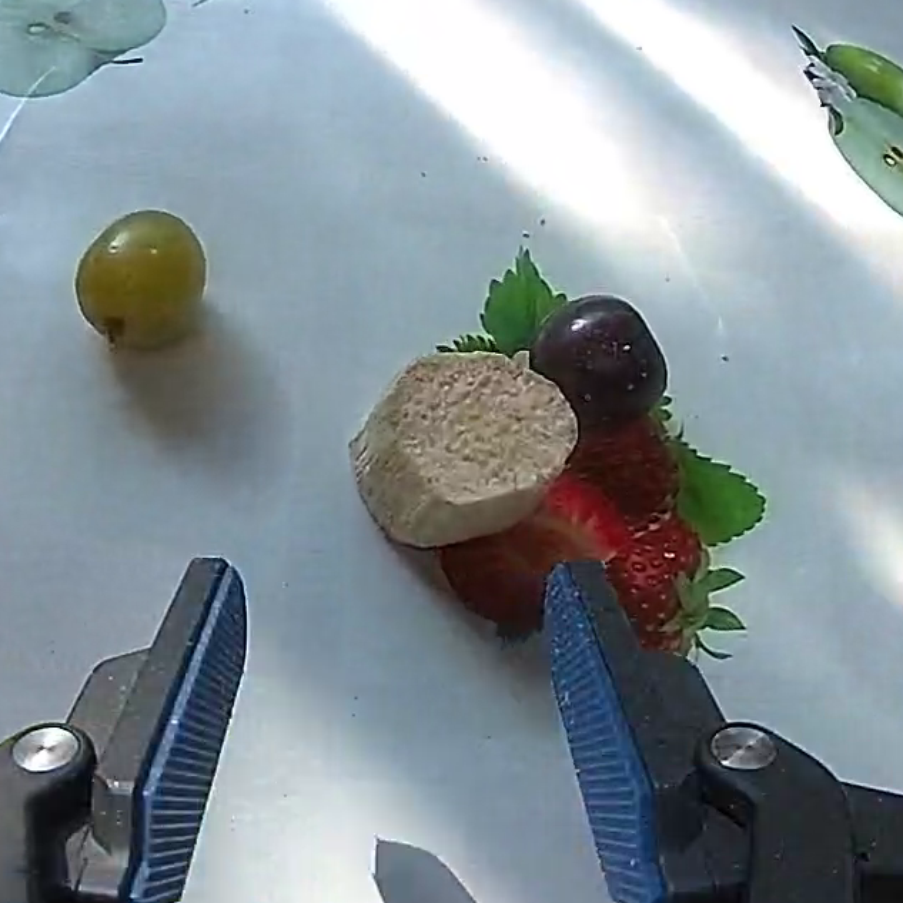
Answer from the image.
Query: Dragging the mouse pointer from the round green grape-like fruit at (140,281) to the glossy dark plum in this image, which way would it move, left or right?
Result: right
Query: Once the picture is given a quarter turn to the right, is the round green grape-like fruit at (140,281) positioned lower or higher than the beige cylindrical chunk?
Result: higher
